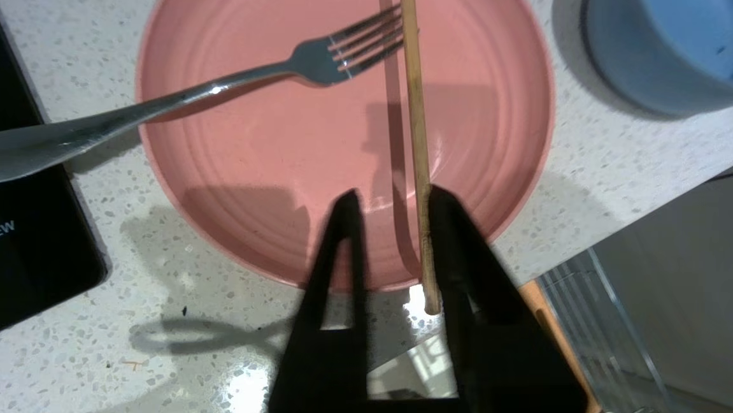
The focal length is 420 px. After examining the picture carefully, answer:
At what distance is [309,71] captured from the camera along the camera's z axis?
0.23m

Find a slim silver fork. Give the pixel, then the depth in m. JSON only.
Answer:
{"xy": [169, 109], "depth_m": 0.199}

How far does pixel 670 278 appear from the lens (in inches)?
20.75

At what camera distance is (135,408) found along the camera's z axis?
0.20 metres

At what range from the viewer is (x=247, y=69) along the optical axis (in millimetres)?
231

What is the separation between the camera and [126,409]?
201 mm

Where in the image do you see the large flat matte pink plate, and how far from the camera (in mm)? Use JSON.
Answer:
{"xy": [265, 157], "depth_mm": 223}

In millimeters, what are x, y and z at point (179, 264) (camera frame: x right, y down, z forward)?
(-99, 31, 216)

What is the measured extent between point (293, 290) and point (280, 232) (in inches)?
1.29

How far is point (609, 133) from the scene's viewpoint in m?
0.25

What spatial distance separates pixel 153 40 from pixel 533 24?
0.643 ft

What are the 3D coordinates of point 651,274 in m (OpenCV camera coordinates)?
(0.389, 0.093, 0.554)

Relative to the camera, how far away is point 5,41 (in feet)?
0.74

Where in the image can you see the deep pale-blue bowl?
(672,44)

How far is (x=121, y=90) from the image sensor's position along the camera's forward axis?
0.23 meters

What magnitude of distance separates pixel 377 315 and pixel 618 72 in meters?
0.19

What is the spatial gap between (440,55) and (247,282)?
0.552 feet
